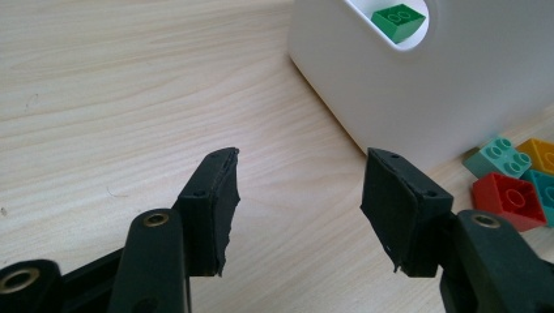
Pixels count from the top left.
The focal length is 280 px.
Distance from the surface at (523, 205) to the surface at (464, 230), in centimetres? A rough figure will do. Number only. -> 17
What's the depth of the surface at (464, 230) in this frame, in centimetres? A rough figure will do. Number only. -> 7
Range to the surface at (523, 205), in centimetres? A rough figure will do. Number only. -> 19
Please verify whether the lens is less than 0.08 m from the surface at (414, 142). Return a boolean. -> false
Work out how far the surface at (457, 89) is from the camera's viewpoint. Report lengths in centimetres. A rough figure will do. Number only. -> 13
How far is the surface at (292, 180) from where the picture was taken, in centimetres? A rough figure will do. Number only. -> 19
